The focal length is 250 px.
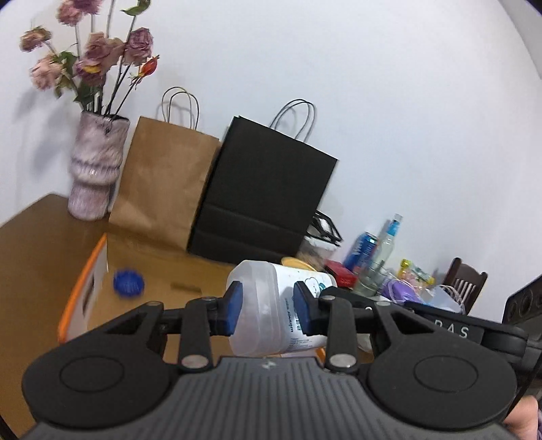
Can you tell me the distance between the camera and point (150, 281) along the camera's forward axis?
40.0 centimetres

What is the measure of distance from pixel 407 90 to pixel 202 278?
2.570 ft

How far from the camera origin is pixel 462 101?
0.676 m

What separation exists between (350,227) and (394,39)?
632 millimetres

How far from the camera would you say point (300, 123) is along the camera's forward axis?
610 mm

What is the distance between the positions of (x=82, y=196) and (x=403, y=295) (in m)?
0.835

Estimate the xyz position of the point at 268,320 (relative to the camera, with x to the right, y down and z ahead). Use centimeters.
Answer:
(-0.1, 5.4, 13.8)

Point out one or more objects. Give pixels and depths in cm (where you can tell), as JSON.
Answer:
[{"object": "black paper bag", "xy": [264, 190], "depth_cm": 54.7}, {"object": "blue ridged ball", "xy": [129, 283], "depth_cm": 34.7}, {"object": "brown paper bag", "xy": [163, 183], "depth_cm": 52.6}, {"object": "white printed label", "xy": [286, 302], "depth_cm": 14.5}, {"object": "brown table", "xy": [30, 244]}]

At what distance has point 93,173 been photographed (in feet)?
1.413

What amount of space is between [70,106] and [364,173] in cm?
85.5

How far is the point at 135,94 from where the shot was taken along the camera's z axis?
488mm

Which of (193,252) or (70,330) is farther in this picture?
(193,252)

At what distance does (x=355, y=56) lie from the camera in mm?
559

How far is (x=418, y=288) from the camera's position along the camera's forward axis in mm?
818

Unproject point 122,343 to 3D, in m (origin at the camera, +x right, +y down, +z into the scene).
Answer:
(-0.045, 0.035, 0.061)

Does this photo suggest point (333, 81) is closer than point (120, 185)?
No

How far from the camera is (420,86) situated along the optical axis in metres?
0.627

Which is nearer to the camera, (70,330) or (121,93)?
(70,330)
